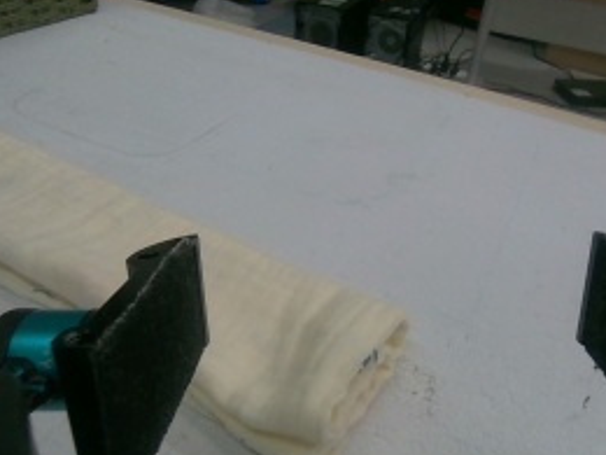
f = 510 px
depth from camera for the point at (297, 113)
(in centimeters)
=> ~38.4 centimeters
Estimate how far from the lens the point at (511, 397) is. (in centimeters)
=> ~19.5 centimeters
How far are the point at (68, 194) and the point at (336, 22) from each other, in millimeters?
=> ~1568 millimeters
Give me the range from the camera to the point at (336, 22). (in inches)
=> ~65.6 inches
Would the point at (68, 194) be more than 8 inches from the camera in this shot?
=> yes
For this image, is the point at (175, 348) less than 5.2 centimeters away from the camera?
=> no
